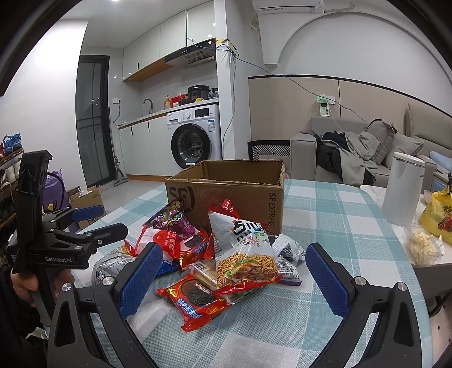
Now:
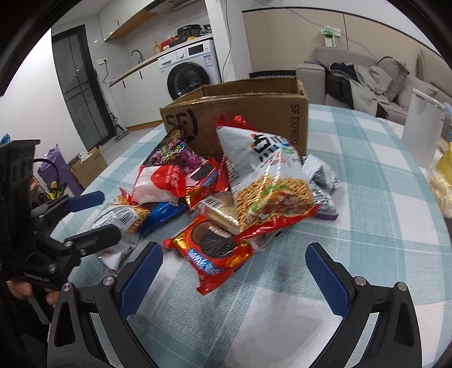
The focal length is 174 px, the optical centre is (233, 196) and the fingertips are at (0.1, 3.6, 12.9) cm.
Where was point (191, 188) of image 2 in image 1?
[184, 252]
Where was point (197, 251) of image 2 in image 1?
[185, 300]
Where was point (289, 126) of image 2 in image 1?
[267, 210]
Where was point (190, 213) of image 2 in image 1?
[181, 271]
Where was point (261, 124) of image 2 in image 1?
[245, 207]
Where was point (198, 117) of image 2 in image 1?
[196, 193]
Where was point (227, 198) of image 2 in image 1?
[211, 265]
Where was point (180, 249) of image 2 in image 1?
[171, 297]
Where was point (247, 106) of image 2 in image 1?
[235, 192]
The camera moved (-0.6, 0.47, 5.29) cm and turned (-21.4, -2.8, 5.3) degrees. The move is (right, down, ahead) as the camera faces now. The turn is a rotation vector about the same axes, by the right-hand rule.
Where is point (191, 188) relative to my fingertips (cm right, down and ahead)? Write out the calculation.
Match in image 1: (184, 252)
Lens distortion: small
Without the rotation = (184, 252) rotated by (21.4, 2.8, -5.3) degrees = (197, 189)
Shift in x = 197 - 191 = 6 px, too small to triangulate
Depth by eye ≈ 20.0 cm
Right of the camera = (x - centre x) · depth / focal length = (191 - 233) · 20.0 / 174 = -4.8 cm
Down from the camera = (y - centre y) · depth / focal length = (188 - 196) · 20.0 / 174 = -0.9 cm
From the fingertips = (right, down, depth) - fingertips = (-4.8, -0.9, 20.0) - (0.1, 3.6, 12.9) = (-4.9, -4.5, 7.1) cm
Would the fingertips close on that exact spot? no
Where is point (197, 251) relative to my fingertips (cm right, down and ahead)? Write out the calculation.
Match in image 1: (185, 300)
Lens distortion: too large to triangulate
Depth by eye ≈ 13.5 cm
Right of the camera ≈ -3.0 cm
Down from the camera ≈ 4.5 cm
From the fingertips = (right, down, depth) - fingertips = (-3.0, 4.5, 13.5) - (0.1, 3.6, 12.9) = (-3.1, 0.9, 0.6) cm
Would the fingertips close on that exact spot? maybe
